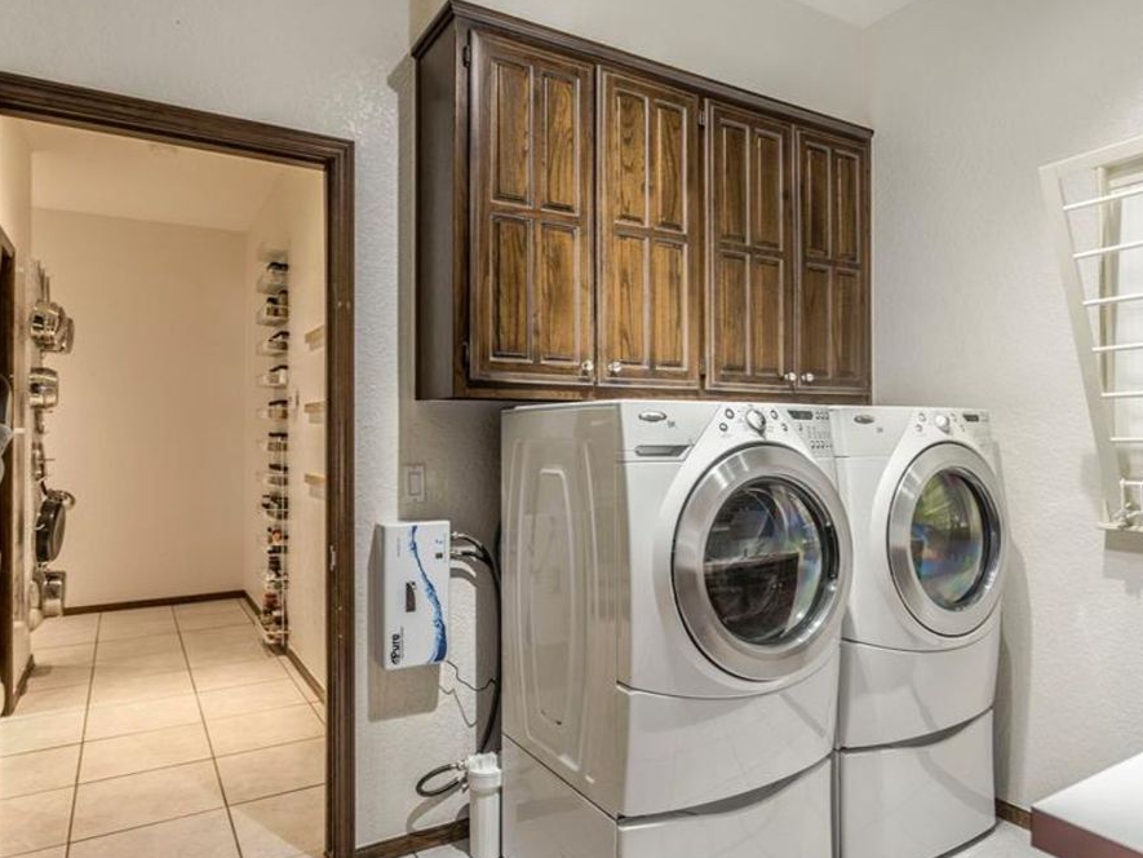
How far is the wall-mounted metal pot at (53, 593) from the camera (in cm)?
445.7
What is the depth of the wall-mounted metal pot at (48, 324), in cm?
424.2
